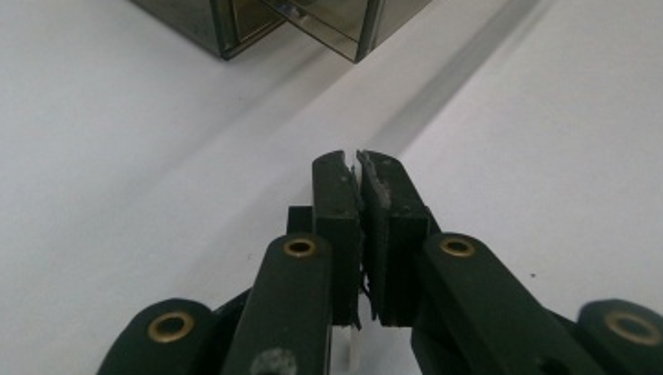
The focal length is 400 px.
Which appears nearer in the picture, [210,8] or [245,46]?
[210,8]

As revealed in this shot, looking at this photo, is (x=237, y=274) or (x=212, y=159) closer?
(x=237, y=274)

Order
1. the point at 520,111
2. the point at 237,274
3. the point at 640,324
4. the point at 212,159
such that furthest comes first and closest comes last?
the point at 520,111 > the point at 212,159 > the point at 237,274 > the point at 640,324

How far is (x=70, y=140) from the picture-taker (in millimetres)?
135

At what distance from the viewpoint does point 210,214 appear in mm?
124

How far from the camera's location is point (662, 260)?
12.5 centimetres

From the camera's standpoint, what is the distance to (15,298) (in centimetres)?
10.6

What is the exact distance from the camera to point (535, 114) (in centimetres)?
15.6

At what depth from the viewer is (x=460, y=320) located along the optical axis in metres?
0.059

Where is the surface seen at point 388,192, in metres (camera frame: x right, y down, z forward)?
(0.012, 0.001, 0.085)

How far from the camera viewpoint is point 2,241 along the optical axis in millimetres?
114

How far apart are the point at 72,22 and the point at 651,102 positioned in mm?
245

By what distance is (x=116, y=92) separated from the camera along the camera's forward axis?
5.85 inches

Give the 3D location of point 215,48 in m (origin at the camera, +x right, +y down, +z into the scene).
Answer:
(-0.046, -0.055, 0.154)

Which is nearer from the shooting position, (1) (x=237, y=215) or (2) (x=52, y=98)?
(1) (x=237, y=215)

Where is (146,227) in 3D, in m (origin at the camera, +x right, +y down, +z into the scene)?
(-0.057, 0.012, 0.120)

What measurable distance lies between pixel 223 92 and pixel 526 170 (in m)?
0.114

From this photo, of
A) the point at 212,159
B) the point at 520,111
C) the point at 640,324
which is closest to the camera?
the point at 640,324

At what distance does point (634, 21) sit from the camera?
19.2cm

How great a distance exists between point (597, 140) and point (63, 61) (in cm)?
21.0

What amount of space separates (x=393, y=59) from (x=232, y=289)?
0.374 ft

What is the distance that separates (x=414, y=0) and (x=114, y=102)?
0.113 m
